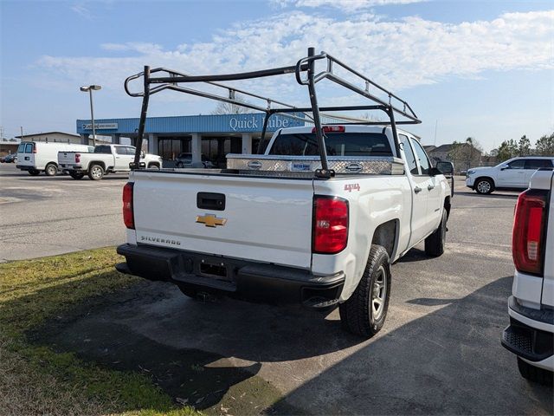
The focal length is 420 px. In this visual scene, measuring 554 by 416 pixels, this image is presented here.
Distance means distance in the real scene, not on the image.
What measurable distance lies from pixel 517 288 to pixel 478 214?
36.4 feet

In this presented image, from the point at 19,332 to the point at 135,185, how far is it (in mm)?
1609

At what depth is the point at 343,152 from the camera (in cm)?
542

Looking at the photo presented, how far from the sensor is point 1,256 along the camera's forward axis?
6.17 meters

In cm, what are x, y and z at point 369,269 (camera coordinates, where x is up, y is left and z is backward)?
(-51, -77, -350)

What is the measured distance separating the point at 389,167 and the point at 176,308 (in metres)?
2.68

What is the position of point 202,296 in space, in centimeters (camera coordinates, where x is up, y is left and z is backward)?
(-97, 81, -453)

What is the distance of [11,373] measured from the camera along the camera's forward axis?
297cm

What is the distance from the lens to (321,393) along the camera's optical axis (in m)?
2.88

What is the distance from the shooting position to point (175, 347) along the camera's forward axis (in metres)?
3.51

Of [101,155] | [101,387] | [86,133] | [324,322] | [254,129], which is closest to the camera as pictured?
[101,387]

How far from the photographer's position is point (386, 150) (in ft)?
16.8

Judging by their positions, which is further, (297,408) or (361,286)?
(361,286)

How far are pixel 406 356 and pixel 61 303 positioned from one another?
3.39 metres

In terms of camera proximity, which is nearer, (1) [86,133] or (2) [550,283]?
(2) [550,283]

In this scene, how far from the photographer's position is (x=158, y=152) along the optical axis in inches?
1939

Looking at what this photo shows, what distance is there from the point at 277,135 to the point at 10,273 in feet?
12.6

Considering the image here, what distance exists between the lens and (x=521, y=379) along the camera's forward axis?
10.1 feet

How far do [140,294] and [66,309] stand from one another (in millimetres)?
799

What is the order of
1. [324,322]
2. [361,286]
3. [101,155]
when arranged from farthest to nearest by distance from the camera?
[101,155], [324,322], [361,286]

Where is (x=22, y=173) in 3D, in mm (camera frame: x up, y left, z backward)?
(2346, 17433, -28562)

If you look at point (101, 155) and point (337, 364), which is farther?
point (101, 155)

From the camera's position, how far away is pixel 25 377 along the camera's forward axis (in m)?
2.94
